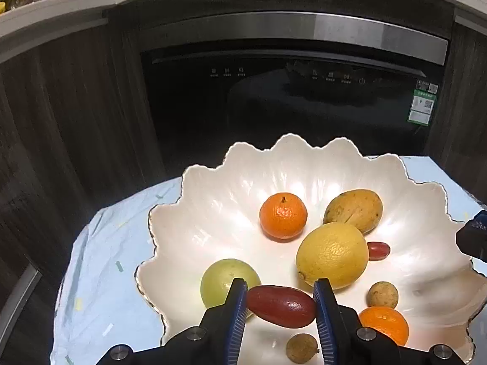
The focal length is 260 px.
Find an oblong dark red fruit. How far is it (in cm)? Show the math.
Position in the image: (281, 306)
Opposite edges: (279, 326), (283, 286)
Apparent span = √((283 - 279)² + (326 - 286)²) = 40 px
Physical span ≈ 1.8 cm
Distance = focal length · physical span / apparent span = 260 · 1.8 / 40 = 11.7 cm
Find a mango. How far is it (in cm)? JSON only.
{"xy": [352, 208], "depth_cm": 24.7}
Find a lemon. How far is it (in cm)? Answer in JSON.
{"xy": [332, 254], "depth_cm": 19.0}
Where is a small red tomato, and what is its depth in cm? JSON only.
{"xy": [377, 250], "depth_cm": 23.8}
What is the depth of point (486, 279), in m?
0.150
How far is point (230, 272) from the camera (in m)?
0.177
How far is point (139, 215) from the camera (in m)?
0.285
